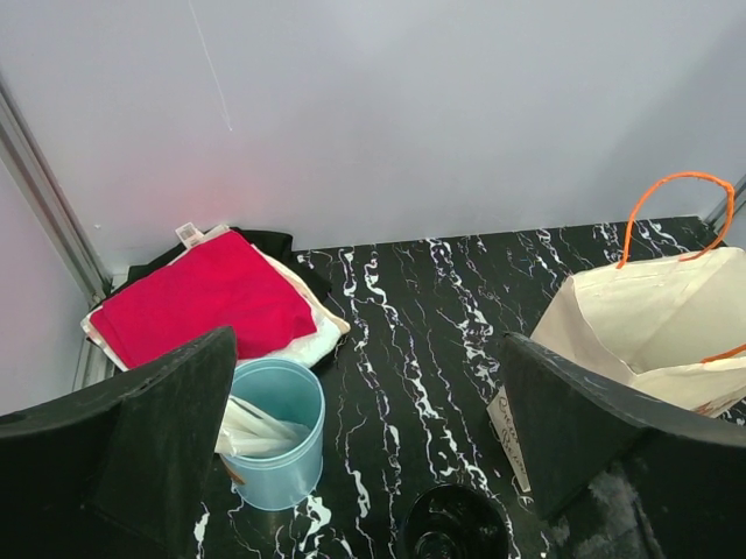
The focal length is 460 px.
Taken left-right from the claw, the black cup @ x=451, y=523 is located 8 cm right.
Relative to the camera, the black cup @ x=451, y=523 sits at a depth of 44 cm.
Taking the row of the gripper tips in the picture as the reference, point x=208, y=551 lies below it.
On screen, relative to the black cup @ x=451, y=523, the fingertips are higher.
